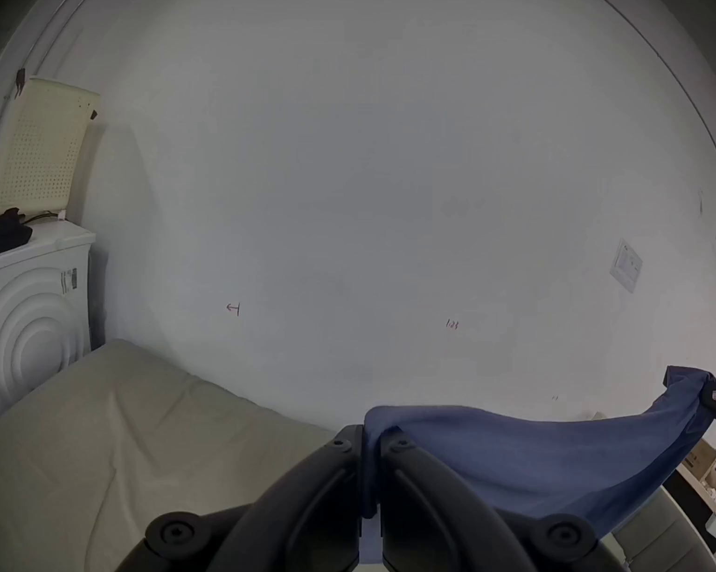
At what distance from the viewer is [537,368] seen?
31.07 inches

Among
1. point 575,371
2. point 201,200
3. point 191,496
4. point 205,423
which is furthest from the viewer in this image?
point 575,371

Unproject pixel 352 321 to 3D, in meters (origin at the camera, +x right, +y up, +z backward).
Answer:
(-0.016, -0.102, -0.758)

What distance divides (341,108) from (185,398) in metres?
0.94

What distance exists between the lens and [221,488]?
423mm

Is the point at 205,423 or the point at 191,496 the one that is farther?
the point at 205,423

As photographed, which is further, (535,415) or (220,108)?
(535,415)

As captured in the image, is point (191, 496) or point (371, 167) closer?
point (191, 496)

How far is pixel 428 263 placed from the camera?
2.374 ft

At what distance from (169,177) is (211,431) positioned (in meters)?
0.78

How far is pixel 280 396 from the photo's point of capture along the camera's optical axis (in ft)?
2.65

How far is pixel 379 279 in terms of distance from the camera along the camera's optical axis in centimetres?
73.5

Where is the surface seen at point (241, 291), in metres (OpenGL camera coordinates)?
(-0.348, -0.011, -0.747)

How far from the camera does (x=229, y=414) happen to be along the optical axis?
0.66 meters

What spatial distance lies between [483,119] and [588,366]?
1.03 meters

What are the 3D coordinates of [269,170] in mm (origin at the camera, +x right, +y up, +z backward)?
(-249, 328, -681)

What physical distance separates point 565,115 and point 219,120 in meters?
1.13

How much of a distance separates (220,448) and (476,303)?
2.705ft

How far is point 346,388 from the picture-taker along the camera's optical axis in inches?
31.49

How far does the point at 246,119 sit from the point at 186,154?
0.22 metres

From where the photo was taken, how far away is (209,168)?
67.8 cm

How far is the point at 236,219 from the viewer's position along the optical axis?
708 mm

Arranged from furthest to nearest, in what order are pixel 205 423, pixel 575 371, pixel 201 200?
1. pixel 575 371
2. pixel 201 200
3. pixel 205 423
